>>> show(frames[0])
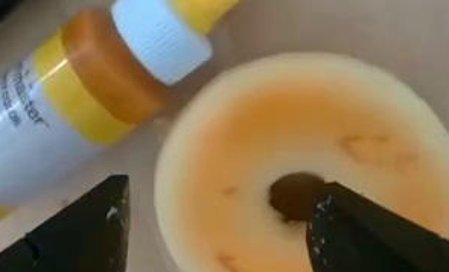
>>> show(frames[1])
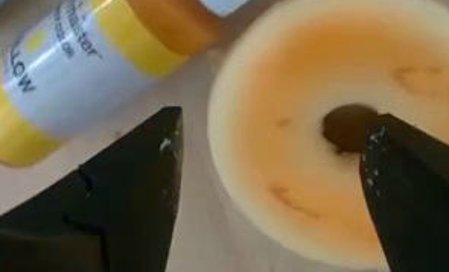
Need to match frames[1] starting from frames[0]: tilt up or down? down
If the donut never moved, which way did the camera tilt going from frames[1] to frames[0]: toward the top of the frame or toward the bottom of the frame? toward the top of the frame
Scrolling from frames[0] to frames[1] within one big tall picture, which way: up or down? down
